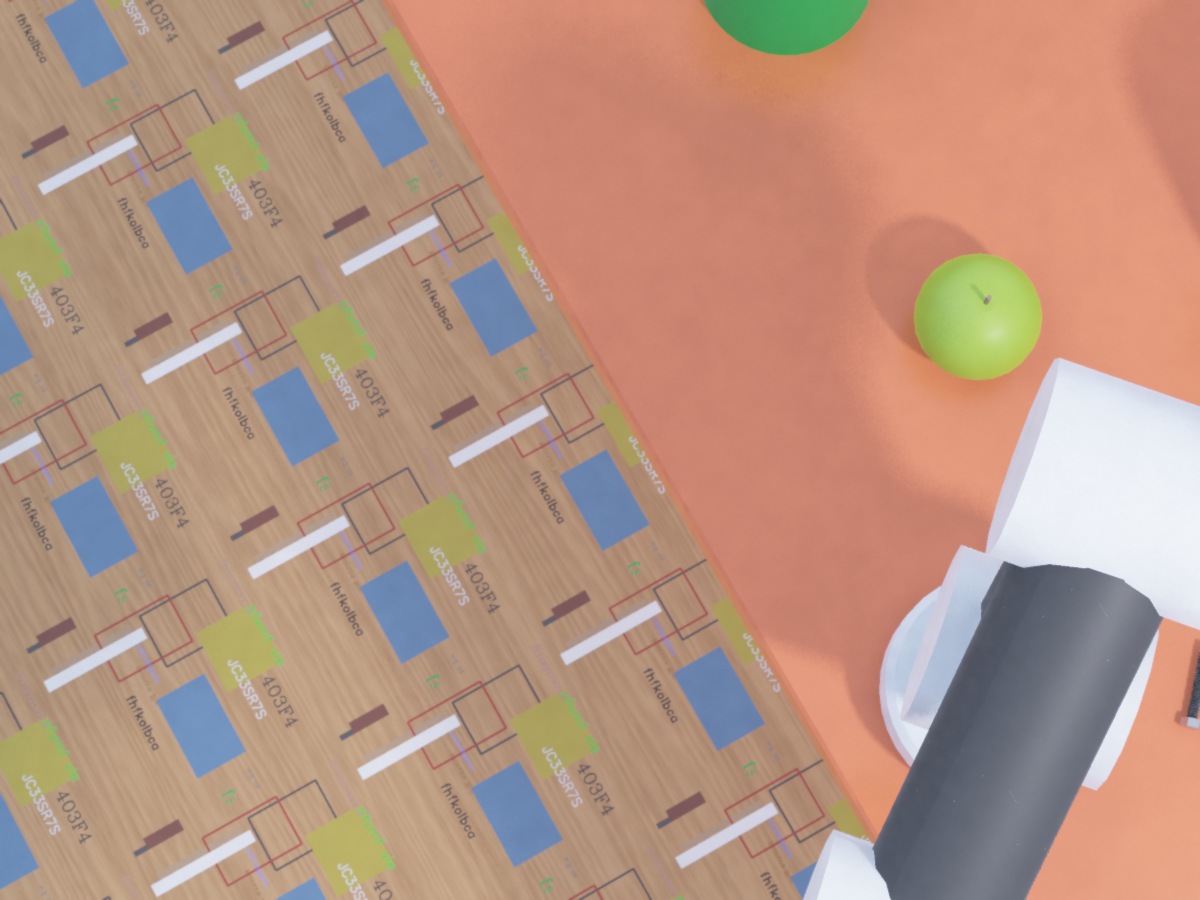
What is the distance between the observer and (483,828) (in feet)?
6.110

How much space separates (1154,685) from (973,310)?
0.672 ft

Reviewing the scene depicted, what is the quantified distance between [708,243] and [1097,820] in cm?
34.3

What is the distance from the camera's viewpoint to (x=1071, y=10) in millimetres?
1324

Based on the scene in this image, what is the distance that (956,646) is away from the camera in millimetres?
1107

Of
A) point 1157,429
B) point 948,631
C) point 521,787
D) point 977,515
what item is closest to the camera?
point 1157,429

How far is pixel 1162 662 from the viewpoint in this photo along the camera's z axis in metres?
1.260

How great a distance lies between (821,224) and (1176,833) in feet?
1.139

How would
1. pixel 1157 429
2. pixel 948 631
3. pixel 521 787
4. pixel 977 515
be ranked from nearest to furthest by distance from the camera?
pixel 1157 429, pixel 948 631, pixel 977 515, pixel 521 787

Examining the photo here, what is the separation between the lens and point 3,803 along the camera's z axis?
6.123 feet

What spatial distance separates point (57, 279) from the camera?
194.1 centimetres

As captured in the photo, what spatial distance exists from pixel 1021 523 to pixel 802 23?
1.251ft

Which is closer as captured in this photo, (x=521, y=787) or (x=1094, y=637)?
(x=1094, y=637)

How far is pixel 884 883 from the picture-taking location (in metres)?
1.029

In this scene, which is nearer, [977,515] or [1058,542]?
[1058,542]

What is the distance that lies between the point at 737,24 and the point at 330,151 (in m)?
0.715

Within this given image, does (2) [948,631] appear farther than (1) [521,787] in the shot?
No

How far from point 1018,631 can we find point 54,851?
1.046 meters

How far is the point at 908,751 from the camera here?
4.006ft

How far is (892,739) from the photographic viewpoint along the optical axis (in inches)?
49.09

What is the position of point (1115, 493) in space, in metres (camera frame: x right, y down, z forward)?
(0.194, 0.016, 0.972)

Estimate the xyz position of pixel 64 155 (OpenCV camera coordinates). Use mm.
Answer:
(-407, -224, 1960)

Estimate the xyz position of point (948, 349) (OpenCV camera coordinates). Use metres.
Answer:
(0.168, -0.049, 1.245)
